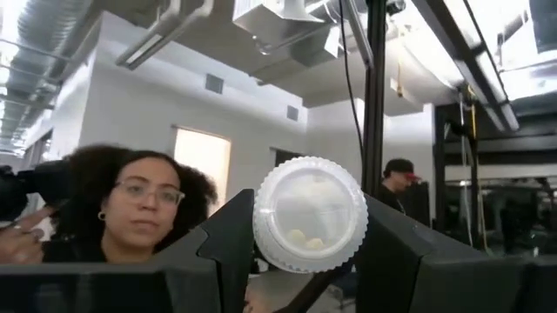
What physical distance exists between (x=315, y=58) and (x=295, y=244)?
301.8 centimetres

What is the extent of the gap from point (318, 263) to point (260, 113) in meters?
4.10

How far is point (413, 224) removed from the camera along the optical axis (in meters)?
0.07

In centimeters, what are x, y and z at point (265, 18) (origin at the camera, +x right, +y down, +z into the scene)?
(-8.1, -102.3, 212.0)

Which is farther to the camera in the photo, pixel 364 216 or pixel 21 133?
pixel 21 133

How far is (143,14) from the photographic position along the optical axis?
2791mm

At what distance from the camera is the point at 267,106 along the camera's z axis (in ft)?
13.75

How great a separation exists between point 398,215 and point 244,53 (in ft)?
11.67

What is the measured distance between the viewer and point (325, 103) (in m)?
4.44

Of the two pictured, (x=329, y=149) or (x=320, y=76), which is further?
(x=329, y=149)

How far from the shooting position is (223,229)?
0.235ft

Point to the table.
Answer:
[280, 287]

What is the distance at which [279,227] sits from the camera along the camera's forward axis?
0.07 meters

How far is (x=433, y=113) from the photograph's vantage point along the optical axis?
3.17m

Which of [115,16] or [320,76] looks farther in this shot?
[320,76]

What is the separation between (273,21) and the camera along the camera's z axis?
2.15 metres

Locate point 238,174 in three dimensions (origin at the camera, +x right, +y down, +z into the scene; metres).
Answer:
(-0.516, 0.276, 3.873)

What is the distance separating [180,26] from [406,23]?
1850 mm
